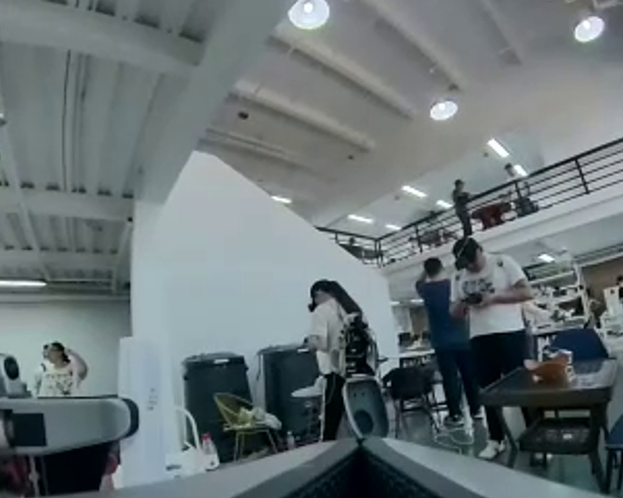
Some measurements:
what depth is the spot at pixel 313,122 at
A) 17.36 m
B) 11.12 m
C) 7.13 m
C)
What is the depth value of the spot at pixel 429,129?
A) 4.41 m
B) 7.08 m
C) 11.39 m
B)
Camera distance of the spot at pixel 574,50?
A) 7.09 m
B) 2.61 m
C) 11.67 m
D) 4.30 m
D)
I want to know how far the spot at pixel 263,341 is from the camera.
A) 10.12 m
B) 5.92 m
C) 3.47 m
C)
